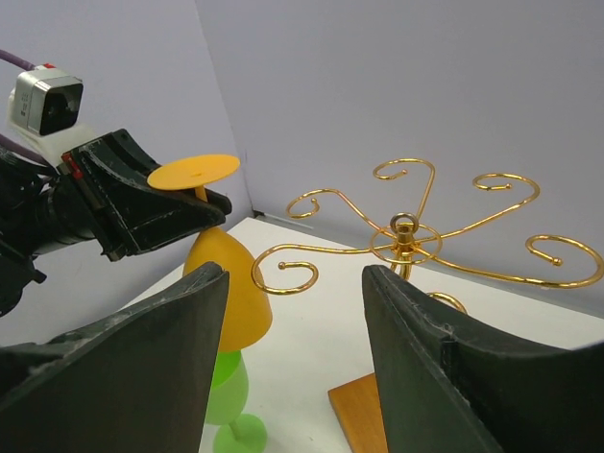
Of the spot at (426, 124) and the spot at (335, 228), which one is farther from the camera?
1. the spot at (335, 228)
2. the spot at (426, 124)
Answer:
1
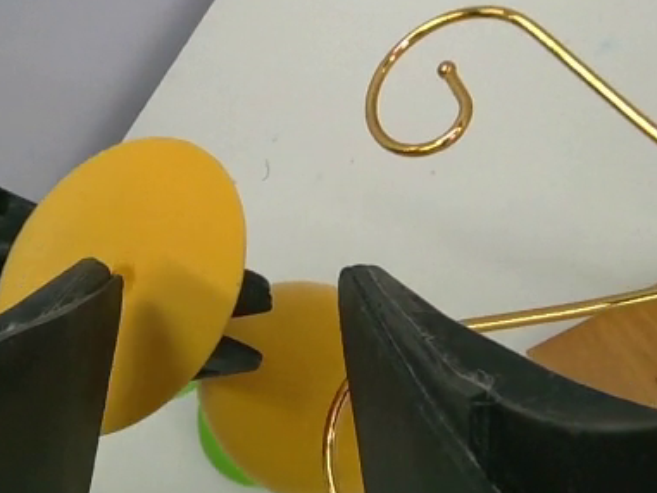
Of the spot at (147, 276) and the spot at (538, 461), which one is farther from the camera?
1. the spot at (538, 461)
2. the spot at (147, 276)
Answer:
2
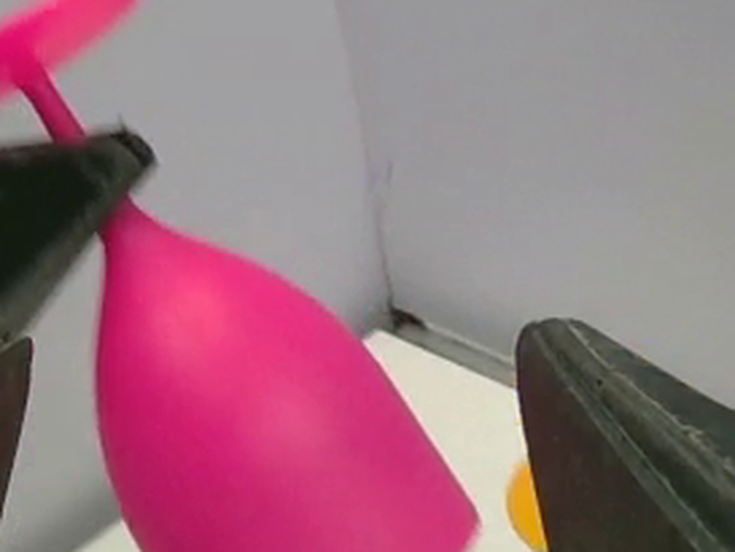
Of the spot at (693, 192) and the spot at (302, 170), which one is farther from the camera?
1. the spot at (302, 170)
2. the spot at (693, 192)
Answer:
1
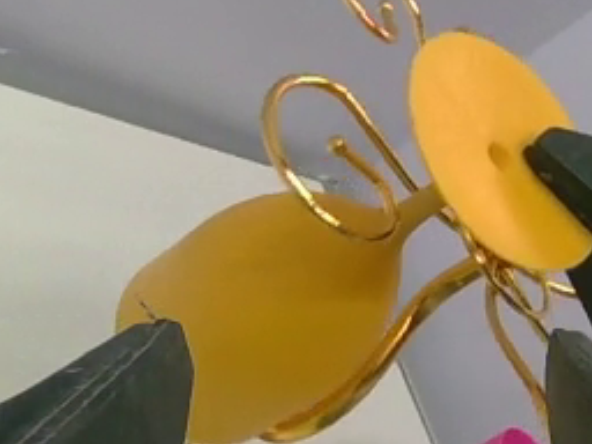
Of the spot at (63, 262) and the spot at (359, 290), which one is farther from the camera?
1. the spot at (63, 262)
2. the spot at (359, 290)
Answer:
1
